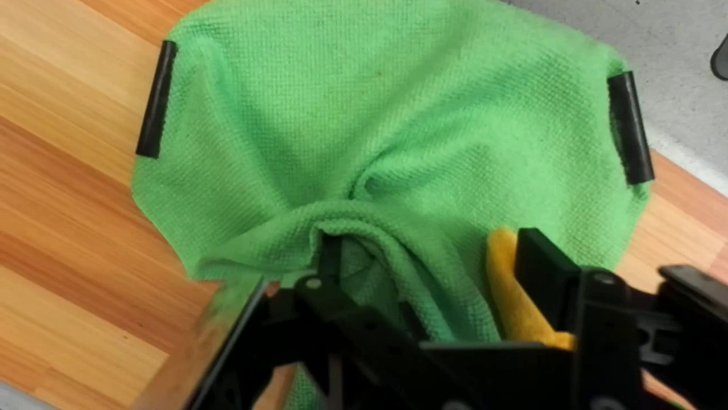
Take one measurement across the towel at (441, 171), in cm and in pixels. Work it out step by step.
Actual size: about 21.4 cm
Edge pixels: (133, 171), (652, 171)
Apparent size = 652 - 133 = 519 px
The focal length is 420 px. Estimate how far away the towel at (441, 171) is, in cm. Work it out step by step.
Depth = focal length * actual size / apparent size = 420 * 21.4 / 519 = 17.3 cm
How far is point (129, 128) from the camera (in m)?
0.17
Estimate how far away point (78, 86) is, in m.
0.17
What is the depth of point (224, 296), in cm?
11.1
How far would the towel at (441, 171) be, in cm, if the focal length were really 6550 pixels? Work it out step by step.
Depth = focal length * actual size / apparent size = 6550 * 21.4 / 519 = 270.1 cm
